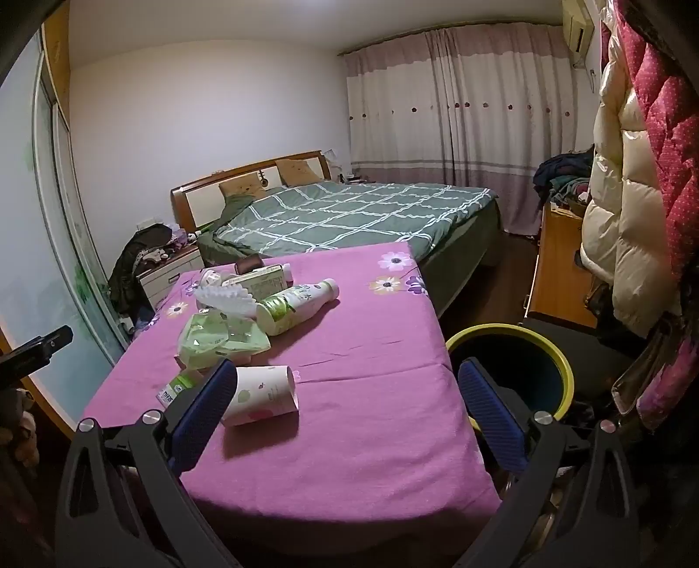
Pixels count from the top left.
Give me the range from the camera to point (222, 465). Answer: 22.2 cm.
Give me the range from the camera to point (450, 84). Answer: 222.0 cm.
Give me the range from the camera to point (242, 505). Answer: 18.1 cm.
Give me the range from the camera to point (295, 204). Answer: 234.2 cm.
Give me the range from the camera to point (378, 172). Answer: 337.7 cm.
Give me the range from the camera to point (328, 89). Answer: 289.1 cm.
